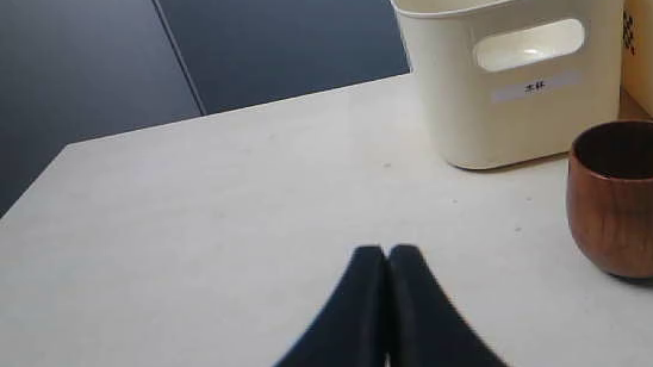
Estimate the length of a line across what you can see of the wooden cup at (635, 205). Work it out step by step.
Real span ≈ 10.4 cm
Endpoints: (635, 119), (635, 281)
Span in pixels = 281 − 119 = 162 px
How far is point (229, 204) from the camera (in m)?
0.56
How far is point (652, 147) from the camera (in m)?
0.39
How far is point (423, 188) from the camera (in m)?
0.51
